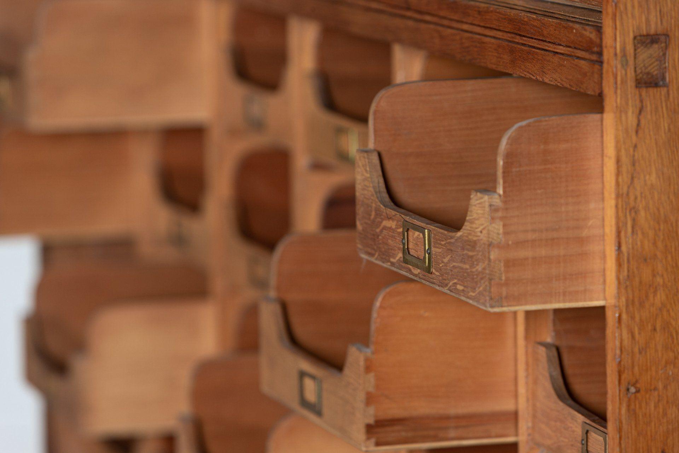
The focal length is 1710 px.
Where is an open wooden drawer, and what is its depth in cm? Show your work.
Location: (486, 191)
Edge pixels: (372, 138), (602, 244)
Apparent size = √((602 − 372)² + (244 − 138)²) = 253 px
Real size ≈ 25.0 cm
Distance from the camera = focal length × real size / apparent size = 1710 × 25.0 / 253 = 169.0 cm
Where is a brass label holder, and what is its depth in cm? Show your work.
Location: (425, 250)
Edge pixels: (407, 221), (424, 271)
Apparent size = √((424 − 407)² + (271 − 221)²) = 53 px
Real size ≈ 5.4 cm
Distance from the camera = focal length × real size / apparent size = 1710 × 5.4 / 53 = 174.2 cm
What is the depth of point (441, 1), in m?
1.94
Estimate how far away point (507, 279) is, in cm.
160.0
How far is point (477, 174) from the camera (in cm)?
185.7
